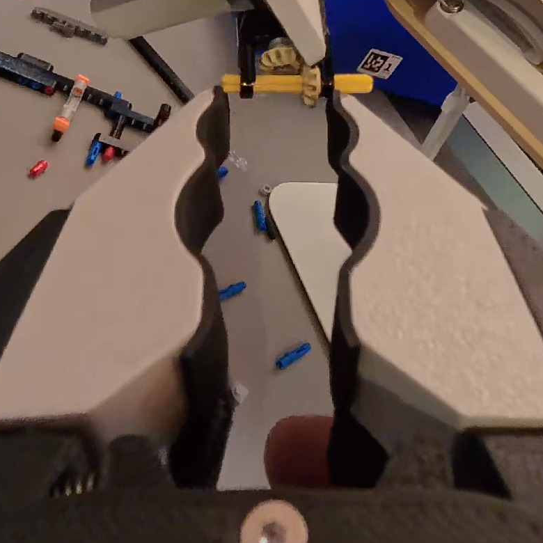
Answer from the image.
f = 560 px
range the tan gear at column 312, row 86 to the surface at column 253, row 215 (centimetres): 24.0
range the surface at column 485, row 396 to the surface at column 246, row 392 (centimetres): 23.2
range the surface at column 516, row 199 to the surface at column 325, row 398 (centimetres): 35.8
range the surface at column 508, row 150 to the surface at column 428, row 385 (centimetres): 63.3
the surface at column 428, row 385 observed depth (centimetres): 7.1
